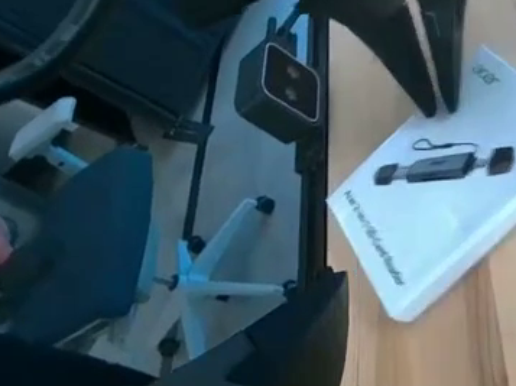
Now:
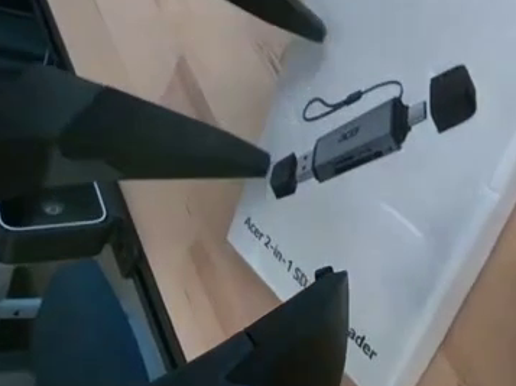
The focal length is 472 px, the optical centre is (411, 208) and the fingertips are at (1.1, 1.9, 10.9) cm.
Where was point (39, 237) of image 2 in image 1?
[275, 109]
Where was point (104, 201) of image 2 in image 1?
[319, 111]
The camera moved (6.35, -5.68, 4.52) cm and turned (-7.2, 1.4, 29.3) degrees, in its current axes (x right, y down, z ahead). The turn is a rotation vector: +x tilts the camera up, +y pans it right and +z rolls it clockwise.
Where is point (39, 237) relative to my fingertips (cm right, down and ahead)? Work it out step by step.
Same point in image 1: (275, 109)
Lens distortion: small
Without the rotation = (275, 109) rotated by (7.2, -1.4, -29.3) degrees = (212, 133)
Shift in x = 212 − 39 = 173 px
Pixels from centre = 212 − 411 = -199 px
Depth = (focal length × move right − pixels from centre × move ahead) ÷ shift = (472 × 6.35 − (-199) × 4.52) ÷ 173 = (2997.2 − (-899.48)) ÷ 173 = 3896.68 ÷ 173 = 22.5 cm
Right of the camera ≈ -18.0 cm
Down from the camera ≈ 1.4 cm
From the fingertips = (right, down, depth) − fingertips = (-18.0, 1.4, 22.5) − (1.1, 1.9, 10.9) = (-19.1, -0.5, 11.6) cm
Would the fingertips close on that exact spot? no
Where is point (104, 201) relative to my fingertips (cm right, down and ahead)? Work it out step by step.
Same point in image 1: (319, 111)
Lens distortion: small
Without the rotation = (319, 111) rotated by (7.2, -1.4, -29.3) degrees = (253, 112)
Shift in x = 253 − 104 = 149 px
Pixels from centre = 253 − 411 = -158 px
Depth = (focal length × move right − pixels from centre × move ahead) ÷ shift = (472 × 6.35 − (-158) × 4.52) ÷ 149 = (2997.2 − (-714.16)) ÷ 149 = 3711.36 ÷ 149 = 24.9 cm
Right of the camera ≈ -16.4 cm
Down from the camera ≈ -0.4 cm
From the fingertips = (right, down, depth) − fingertips = (-16.4, -0.4, 24.9) − (1.1, 1.9, 10.9) = (-17.5, -2.3, 14.0) cm
Would the fingertips close on that exact spot? no
